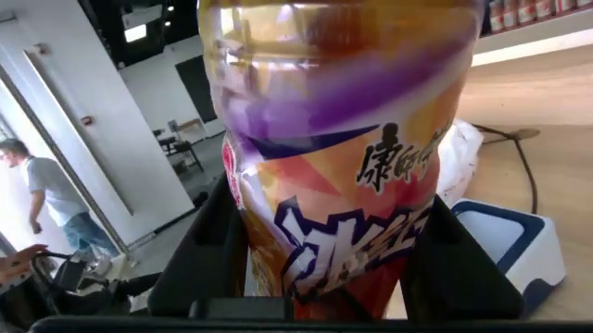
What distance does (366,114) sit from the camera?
0.059 m

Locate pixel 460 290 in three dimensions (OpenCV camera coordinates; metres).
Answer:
(0.037, 0.028, 0.068)

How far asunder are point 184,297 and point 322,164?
42 millimetres

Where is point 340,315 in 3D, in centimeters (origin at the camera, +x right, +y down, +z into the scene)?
(1.3, 4.4, 8.9)

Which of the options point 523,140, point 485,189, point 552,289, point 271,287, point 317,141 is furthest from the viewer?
point 523,140

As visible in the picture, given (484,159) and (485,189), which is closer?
(485,189)

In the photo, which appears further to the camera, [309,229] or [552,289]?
[552,289]

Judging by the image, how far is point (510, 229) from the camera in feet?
0.944

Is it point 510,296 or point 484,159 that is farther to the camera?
point 484,159

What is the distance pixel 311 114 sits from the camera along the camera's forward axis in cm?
5.9

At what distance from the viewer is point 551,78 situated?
0.520m

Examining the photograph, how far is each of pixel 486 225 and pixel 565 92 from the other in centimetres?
38.3

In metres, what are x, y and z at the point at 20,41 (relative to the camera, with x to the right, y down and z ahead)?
(-2.365, -1.072, 2.616)

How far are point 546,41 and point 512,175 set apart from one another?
0.638ft

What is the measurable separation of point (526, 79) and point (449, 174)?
0.270m

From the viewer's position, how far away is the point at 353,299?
86 millimetres

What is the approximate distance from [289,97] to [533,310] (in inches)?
13.15

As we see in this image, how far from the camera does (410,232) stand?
80 mm

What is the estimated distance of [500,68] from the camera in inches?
23.02

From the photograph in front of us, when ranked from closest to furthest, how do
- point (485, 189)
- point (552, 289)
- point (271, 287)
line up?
point (271, 287)
point (552, 289)
point (485, 189)

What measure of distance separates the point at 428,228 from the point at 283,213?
4.4cm

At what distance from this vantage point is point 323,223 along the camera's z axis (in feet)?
0.234

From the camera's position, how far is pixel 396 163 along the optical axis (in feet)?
0.219
